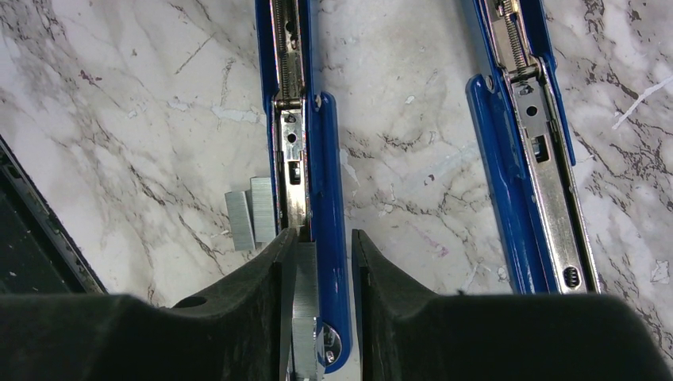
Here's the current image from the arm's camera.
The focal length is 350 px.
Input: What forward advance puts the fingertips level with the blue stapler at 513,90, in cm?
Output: Still 3.7 cm.
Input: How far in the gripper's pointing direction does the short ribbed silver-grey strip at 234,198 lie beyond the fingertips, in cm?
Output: 3.5 cm more.
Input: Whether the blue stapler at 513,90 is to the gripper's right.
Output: yes
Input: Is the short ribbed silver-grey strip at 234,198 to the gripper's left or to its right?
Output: I'd say left.
